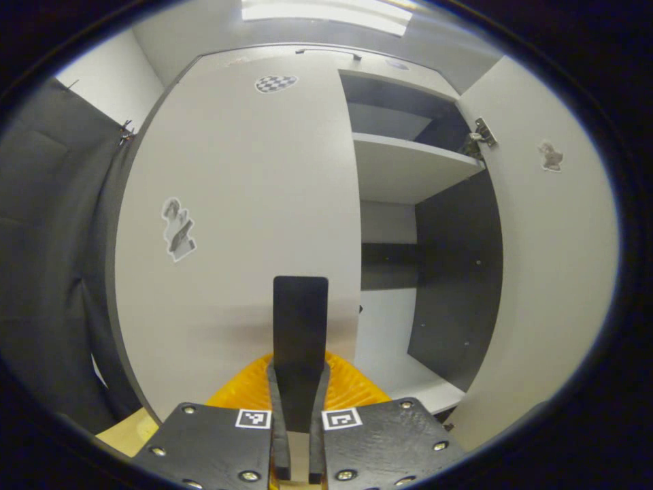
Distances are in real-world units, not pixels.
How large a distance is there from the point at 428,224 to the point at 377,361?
1.356 feet

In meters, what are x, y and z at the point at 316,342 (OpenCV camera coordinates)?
(-0.004, 0.069, 0.124)

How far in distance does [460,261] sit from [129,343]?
534 mm

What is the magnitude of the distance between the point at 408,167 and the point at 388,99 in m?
0.17

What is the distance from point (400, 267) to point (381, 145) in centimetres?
36.1

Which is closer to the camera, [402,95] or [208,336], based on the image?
[208,336]

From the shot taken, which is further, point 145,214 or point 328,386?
point 145,214

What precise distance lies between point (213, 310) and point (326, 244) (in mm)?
114

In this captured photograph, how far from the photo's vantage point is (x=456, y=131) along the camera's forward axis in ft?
1.01

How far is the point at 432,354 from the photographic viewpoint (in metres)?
0.41

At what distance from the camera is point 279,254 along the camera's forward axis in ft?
0.55

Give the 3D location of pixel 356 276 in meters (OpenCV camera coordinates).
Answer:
(0.024, 0.028, 0.168)

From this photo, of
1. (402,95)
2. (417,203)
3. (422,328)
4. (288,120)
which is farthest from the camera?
(417,203)

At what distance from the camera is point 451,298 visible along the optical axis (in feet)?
1.25

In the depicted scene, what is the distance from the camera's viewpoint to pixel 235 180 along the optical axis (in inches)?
6.79

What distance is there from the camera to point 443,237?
0.42 m

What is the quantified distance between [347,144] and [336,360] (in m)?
0.20

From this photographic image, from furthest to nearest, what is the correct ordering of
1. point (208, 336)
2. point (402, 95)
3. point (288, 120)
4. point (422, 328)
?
1. point (422, 328)
2. point (402, 95)
3. point (288, 120)
4. point (208, 336)

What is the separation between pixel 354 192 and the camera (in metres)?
0.18

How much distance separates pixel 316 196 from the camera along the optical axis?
0.18m

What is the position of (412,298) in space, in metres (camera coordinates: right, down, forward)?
(0.230, 0.156, 0.527)

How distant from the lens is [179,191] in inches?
6.56

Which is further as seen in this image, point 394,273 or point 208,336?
point 394,273
